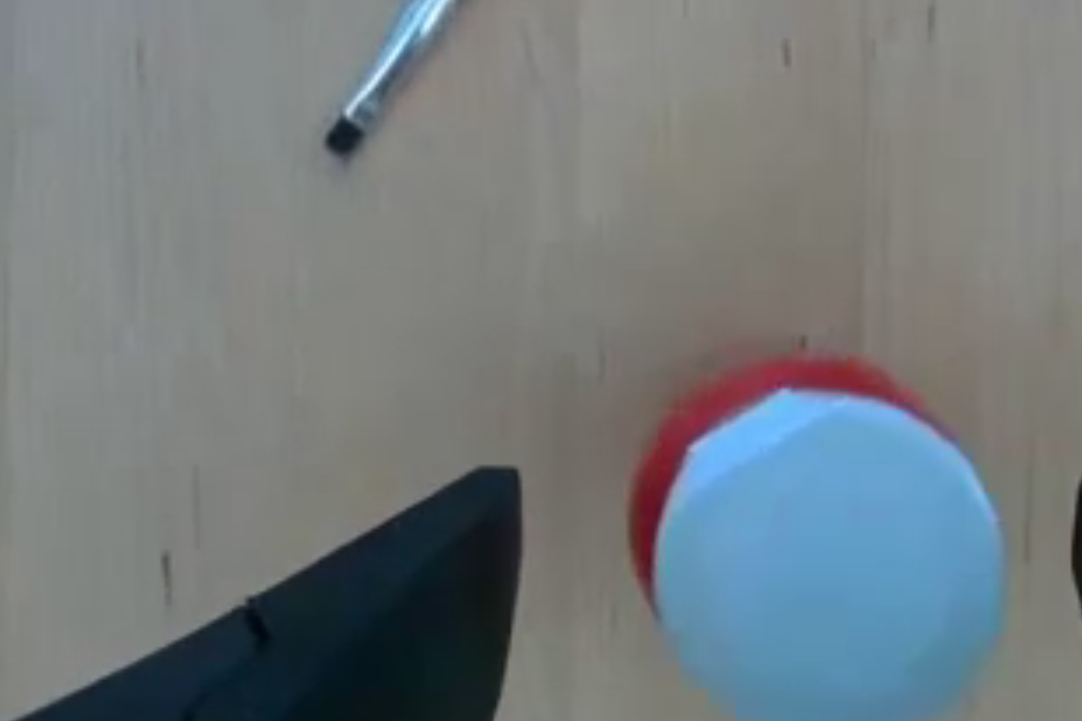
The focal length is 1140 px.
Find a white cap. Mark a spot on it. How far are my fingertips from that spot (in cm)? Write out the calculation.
Where the fingertips would meet: pixel (795, 520), depth ~ 11.0 cm
White cap: pixel (831, 554), depth ~ 8.5 cm
Ahead = object depth - fingertip depth = 8.5 - 11.0 = -2.5 cm
Right of the fingertips ~ 0.1 cm
Down from the fingertips ~ -0.2 cm
Distance = sqrt(ahead**2 + right**2 + down**2) = sqrt((-2.5)**2 + 0.1**2 + (-0.2)**2) = 2.5 cm
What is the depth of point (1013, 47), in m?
0.18
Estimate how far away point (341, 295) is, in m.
0.18
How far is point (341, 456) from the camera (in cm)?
18.3
